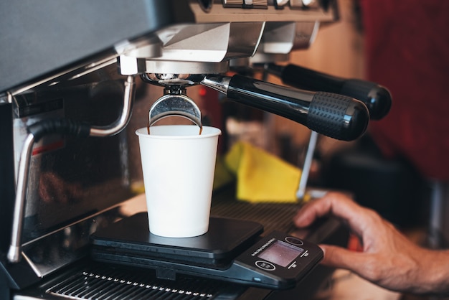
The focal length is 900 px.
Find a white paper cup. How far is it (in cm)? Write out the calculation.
Location: (178, 178)
Edges: (178, 125), (178, 237)
Span in the image = 237 - 125 = 112 px
Real span ≈ 10.5 cm
Depth = focal length · real span / span in the image = 900 · 10.5 / 112 = 84.4 cm
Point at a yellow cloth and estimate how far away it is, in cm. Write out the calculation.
Location: (262, 175)
Edges: (226, 155), (295, 194)
Span in the image = √((295 - 226)² + (194 - 155)²) = 79 px
Real span ≈ 10.4 cm
Depth = focal length · real span / span in the image = 900 · 10.4 / 79 = 118.5 cm
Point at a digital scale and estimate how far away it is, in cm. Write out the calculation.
Location: (209, 251)
Edges: (91, 240), (319, 260)
Span in the image = √((319 - 91)² + (260 - 240)²) = 229 px
Real span ≈ 21.4 cm
Depth = focal length · real span / span in the image = 900 · 21.4 / 229 = 84.1 cm
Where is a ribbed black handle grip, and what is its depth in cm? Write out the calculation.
Location: (304, 106)
Edges: (229, 86), (367, 125)
Span in the image = √((367 - 229)² + (125 - 86)²) = 143 px
Real span ≈ 12.6 cm
Depth = focal length · real span / span in the image = 900 · 12.6 / 143 = 79.3 cm
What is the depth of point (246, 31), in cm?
83.4
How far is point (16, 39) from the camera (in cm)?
75.8
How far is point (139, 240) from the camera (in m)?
0.847
